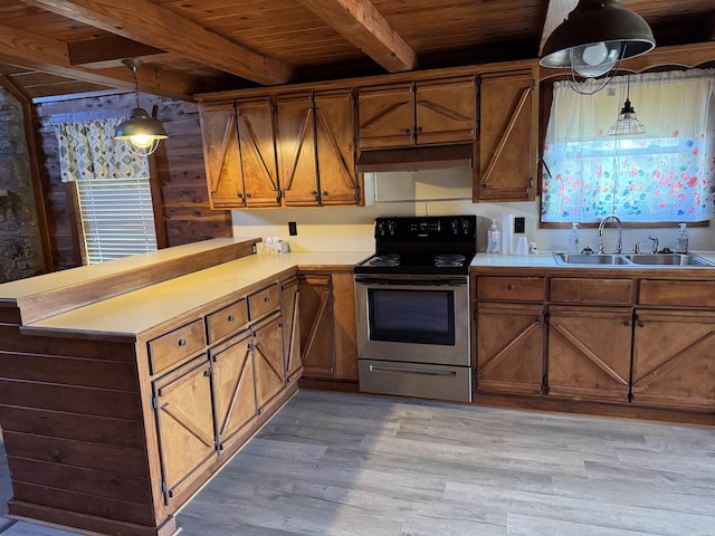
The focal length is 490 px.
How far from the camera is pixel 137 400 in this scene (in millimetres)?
2025

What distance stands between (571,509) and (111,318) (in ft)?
7.40

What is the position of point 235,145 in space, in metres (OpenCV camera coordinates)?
(-0.93, -0.93, 3.72)

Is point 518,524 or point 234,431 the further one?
point 234,431

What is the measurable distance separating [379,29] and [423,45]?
0.73m

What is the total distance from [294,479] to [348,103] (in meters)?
2.43

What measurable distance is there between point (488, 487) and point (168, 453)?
1.54m

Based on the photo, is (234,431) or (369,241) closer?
(234,431)

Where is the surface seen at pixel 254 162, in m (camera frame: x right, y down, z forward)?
(-0.78, -0.80, 3.70)

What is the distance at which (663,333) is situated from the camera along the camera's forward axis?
2.86 meters

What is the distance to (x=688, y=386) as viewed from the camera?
2879 millimetres

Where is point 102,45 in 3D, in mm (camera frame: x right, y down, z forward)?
(-1445, -1262, 2768)

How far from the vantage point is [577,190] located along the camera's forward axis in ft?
11.2

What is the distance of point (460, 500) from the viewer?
234 centimetres

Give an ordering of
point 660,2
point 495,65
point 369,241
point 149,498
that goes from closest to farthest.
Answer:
point 149,498 < point 660,2 < point 495,65 < point 369,241

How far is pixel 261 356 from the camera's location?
3020 mm

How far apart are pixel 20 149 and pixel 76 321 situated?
3235 millimetres

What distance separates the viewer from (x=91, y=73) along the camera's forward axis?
120 inches

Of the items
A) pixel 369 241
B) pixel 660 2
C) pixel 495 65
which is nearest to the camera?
pixel 660 2

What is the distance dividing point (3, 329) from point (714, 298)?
362cm

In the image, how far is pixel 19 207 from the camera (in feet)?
14.7

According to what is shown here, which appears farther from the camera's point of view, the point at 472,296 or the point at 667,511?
the point at 472,296

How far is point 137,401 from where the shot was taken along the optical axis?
79.8 inches
